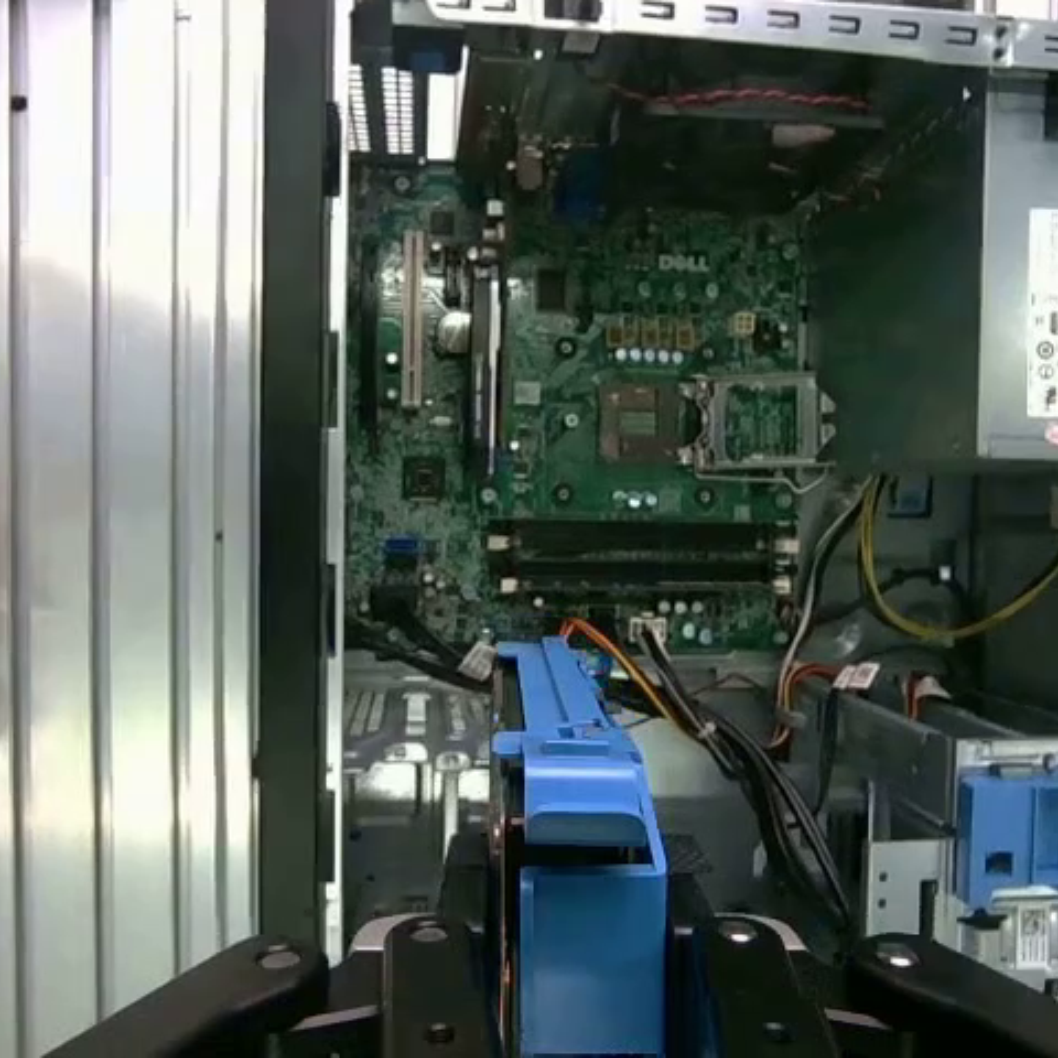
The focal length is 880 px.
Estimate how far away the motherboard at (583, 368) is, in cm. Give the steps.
Actual size ≈ 20.5 cm
Opposite edges: (579, 616), (587, 217)
Size in the image = √((587 - 579)² + (616 - 217)²) = 399 px
Depth = focal length × actual size / size in the image = 880 × 20.5 / 399 = 45.2 cm
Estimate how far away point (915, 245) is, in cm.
36.6
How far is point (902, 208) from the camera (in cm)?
37.5
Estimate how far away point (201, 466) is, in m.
0.450
